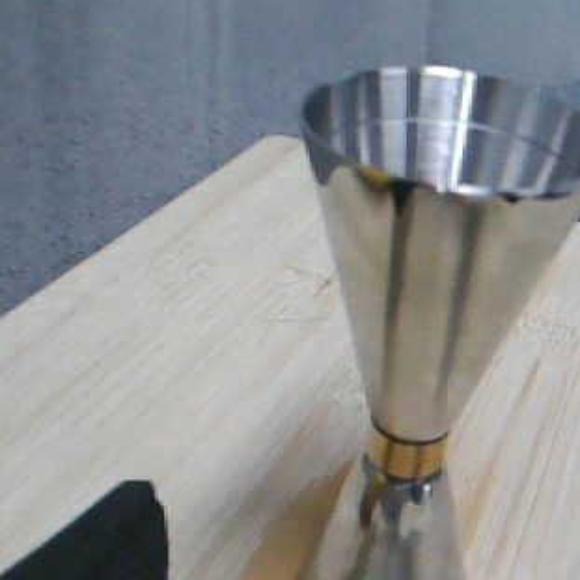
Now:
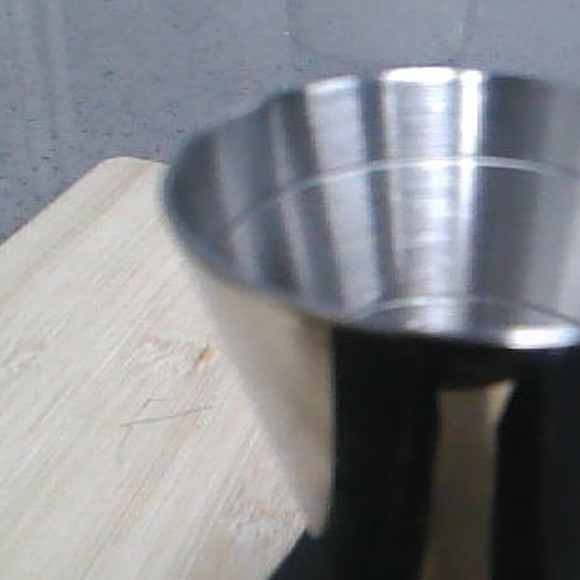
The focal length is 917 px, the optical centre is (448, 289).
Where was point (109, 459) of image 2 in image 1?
[255, 341]
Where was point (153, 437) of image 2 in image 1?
[287, 331]
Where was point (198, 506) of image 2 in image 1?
[314, 378]
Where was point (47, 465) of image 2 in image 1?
[213, 338]
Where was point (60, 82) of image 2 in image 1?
[234, 75]
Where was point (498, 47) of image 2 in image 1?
out of view
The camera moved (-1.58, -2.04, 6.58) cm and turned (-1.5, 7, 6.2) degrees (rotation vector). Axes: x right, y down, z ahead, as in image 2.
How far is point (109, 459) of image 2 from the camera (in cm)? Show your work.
Match in image 1: (255, 341)
Lens distortion: small
Corrected for the turn = (255, 341) rotated by (1.5, -7, -6.2) degrees = (141, 346)
Shift in y = 346 - 459 = -113 px
Pixels from centre = 346 - 289 = 57 px
Depth = (focal length · move down - pixels from centre · move ahead) / shift = (917 · (-2.04) - 57 · 6.58) / (-113) = (-1870.68 - 375.06) / (-113) = -2245.74 / (-113) = 19.9 cm
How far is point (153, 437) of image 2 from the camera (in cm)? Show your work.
Match in image 1: (287, 331)
Lens distortion: small
Corrected for the turn = (287, 331) rotated by (1.5, -7, -6.2) degrees = (173, 332)
Shift in y = 332 - 437 = -105 px
Pixels from centre = 332 - 289 = 43 px
Depth = (focal length · move down - pixels from centre · move ahead) / shift = (917 · (-2.04) - 43 · 6.58) / (-105) = (-1870.68 - 282.94) / (-105) = -2153.62 / (-105) = 20.5 cm
